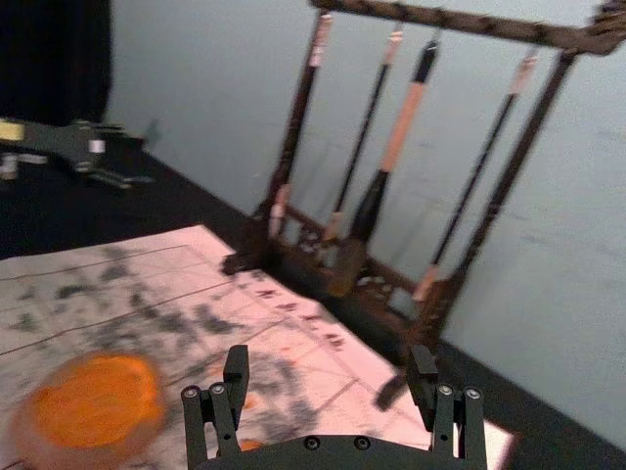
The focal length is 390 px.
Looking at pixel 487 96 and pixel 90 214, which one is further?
pixel 90 214

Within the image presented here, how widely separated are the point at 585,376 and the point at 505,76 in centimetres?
33.5

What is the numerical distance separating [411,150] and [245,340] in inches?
12.21

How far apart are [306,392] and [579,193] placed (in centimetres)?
33.9

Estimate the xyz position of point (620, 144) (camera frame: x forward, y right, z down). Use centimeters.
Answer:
(36.8, 29.9, -8.8)

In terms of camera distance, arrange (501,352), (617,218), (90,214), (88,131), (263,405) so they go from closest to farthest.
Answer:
(263,405) < (617,218) < (88,131) < (501,352) < (90,214)

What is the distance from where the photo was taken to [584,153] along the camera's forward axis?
1.266 feet

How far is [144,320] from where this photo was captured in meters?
0.383

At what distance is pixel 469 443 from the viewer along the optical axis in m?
0.117

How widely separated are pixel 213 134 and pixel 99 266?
0.370 metres

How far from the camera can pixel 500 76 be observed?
1.394 feet

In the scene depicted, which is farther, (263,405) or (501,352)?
(501,352)

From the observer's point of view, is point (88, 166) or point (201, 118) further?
point (201, 118)

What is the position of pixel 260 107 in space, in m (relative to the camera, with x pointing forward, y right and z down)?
(0.648, -0.084, -0.216)

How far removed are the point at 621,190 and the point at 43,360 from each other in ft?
1.783

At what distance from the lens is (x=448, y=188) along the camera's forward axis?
1.551ft

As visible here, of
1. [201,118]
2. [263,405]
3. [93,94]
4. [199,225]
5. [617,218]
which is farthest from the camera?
[93,94]

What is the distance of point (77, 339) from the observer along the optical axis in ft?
1.112

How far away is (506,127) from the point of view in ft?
1.398

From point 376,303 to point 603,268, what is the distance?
232 mm

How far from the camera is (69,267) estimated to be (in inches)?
16.77

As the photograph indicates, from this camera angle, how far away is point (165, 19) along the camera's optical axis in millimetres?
778

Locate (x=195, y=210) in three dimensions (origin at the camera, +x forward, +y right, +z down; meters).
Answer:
(0.651, -0.195, -0.043)
